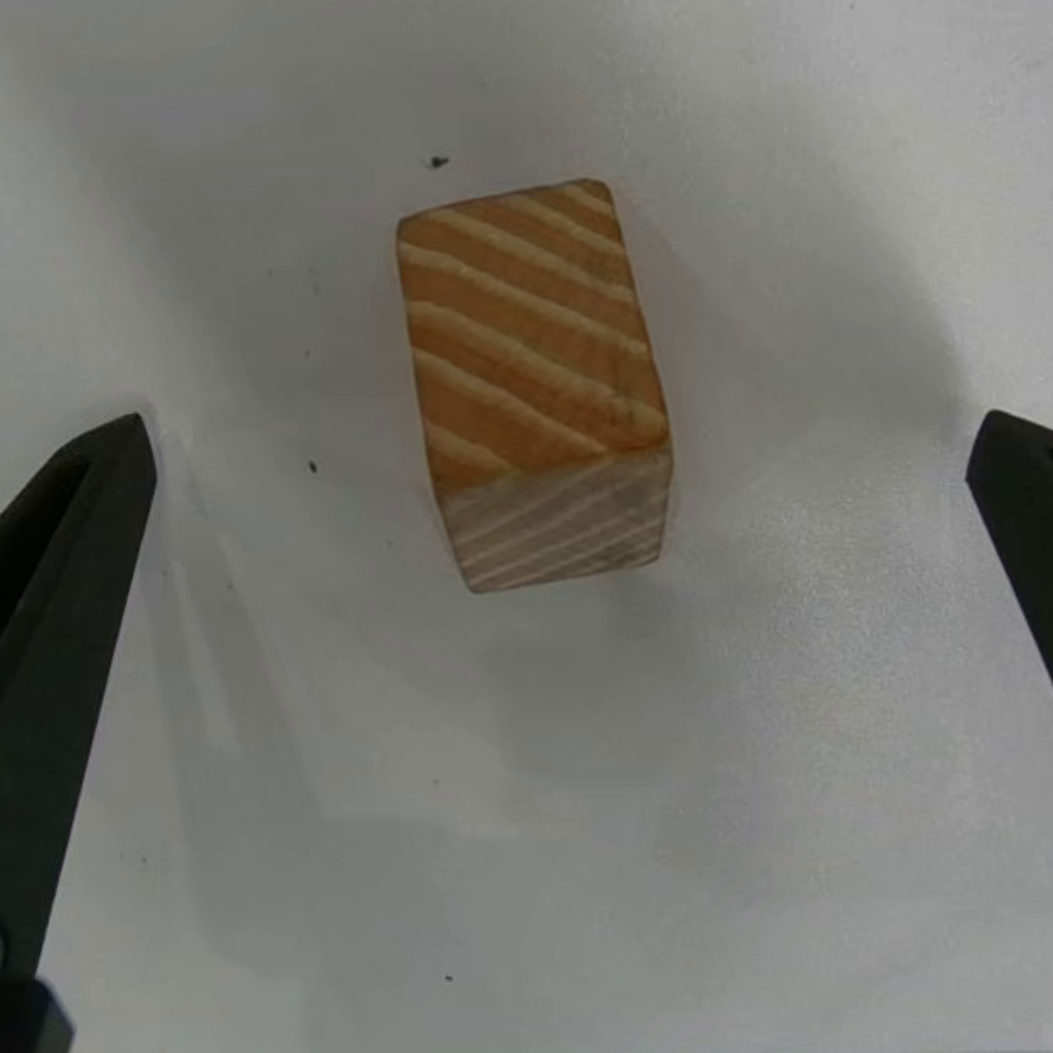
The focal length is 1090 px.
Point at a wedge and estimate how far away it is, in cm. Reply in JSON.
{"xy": [539, 382], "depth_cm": 11.3}
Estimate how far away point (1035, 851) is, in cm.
16.1
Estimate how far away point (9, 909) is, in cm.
8.0
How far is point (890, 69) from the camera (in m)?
0.121
